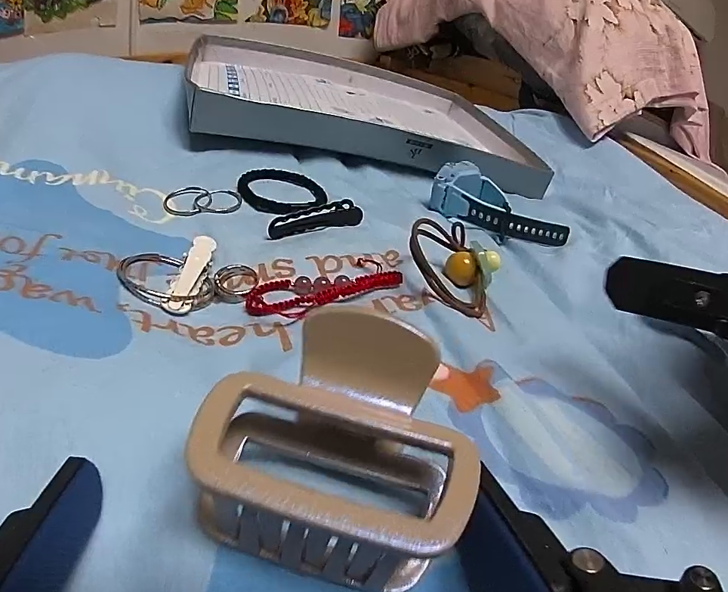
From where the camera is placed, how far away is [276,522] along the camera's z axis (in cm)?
8.1

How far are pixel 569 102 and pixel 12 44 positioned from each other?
4.181ft

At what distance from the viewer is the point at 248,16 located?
106.7cm

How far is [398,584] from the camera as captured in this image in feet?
0.291

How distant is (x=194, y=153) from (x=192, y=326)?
0.211m

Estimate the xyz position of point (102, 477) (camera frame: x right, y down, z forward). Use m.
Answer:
(-0.063, 0.044, 0.094)

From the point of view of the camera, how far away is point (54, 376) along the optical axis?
0.371 feet

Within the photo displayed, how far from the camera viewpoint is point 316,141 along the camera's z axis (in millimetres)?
353

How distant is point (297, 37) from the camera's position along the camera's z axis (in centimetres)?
114.9

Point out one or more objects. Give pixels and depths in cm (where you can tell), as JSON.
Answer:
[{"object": "black hair tie", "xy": [283, 189]}, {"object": "black clip", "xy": [317, 219], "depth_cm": 26.3}, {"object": "red bracelet", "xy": [321, 291]}, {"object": "blue watch", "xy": [479, 200]}, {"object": "pink cloth", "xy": [562, 7], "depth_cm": 61.3}, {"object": "grey open box", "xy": [359, 121], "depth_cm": 34.6}]

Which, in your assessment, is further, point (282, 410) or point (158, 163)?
point (158, 163)

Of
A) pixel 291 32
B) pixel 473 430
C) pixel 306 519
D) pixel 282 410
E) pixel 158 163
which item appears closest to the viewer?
pixel 306 519

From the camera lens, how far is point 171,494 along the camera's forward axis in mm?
98

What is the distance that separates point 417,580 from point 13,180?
28.1 cm

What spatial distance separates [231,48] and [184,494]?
0.538 meters

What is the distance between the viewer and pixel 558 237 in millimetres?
324

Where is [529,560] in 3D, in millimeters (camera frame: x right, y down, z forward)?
(33, 47, 73)

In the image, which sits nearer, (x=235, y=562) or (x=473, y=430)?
(x=235, y=562)
